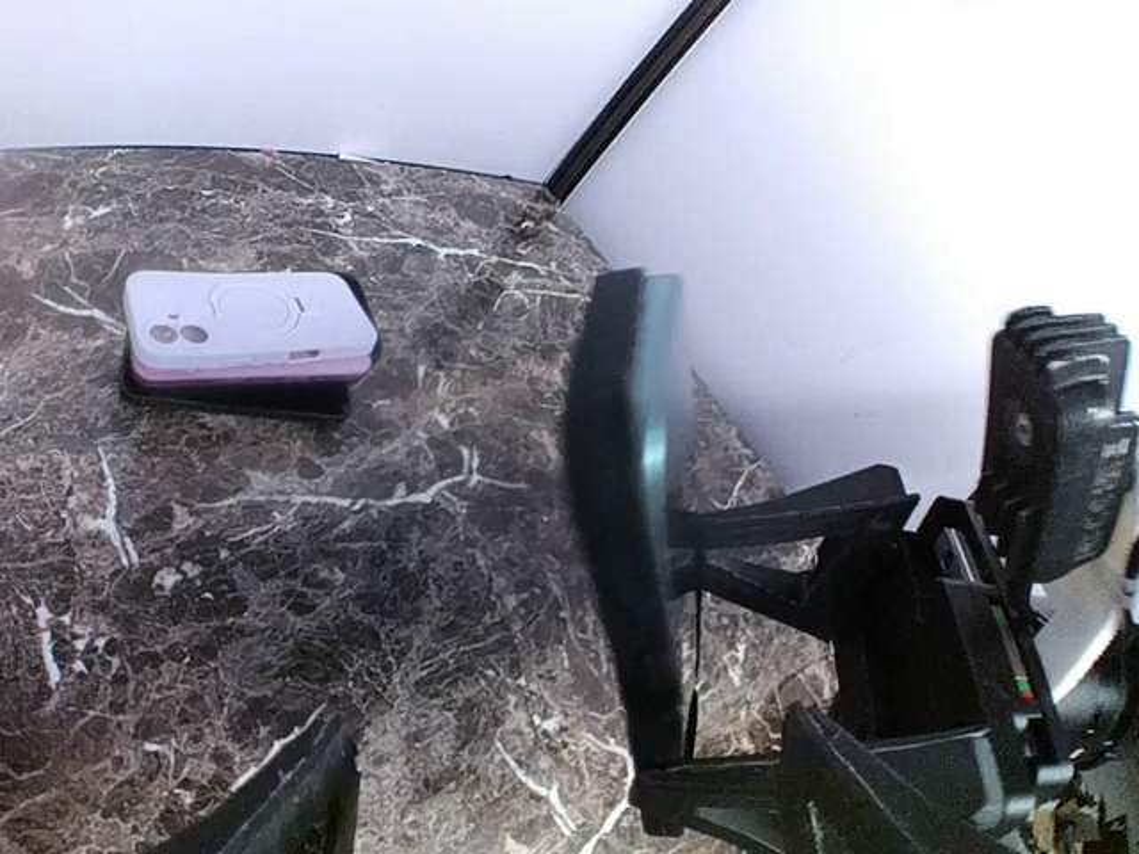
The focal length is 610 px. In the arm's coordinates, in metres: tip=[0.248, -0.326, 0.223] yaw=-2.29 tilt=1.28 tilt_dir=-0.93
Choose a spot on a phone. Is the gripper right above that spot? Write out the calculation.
Phone: pixel (200, 328)
Where the gripper would land: (293, 832)
Gap right in the picture ~ -0.125 m
Gap up in the picture ~ 0.216 m
Picture right, in the arm's axes = (cos(yaw), sin(yaw)) = (cos(-2.29), sin(-2.29)) = (-0.659, -0.752)
Picture up, in the arm's axes = (-sin(yaw), cos(yaw)) = (0.752, -0.659)
Move = gap right * picture right + gap up * picture up = -0.125 * (-0.659, -0.752) + 0.216 * (0.752, -0.659) = (0.245, -0.048) m
Goal = tip + move = (0.248, -0.326) + (0.245, -0.048) = (0.493, -0.374) m
Distance to move = sqrt(0.245**2 + (-0.048)**2) = 0.250 m
Lined up (within 0.02 m)? 0.250 >= 0.02, so no
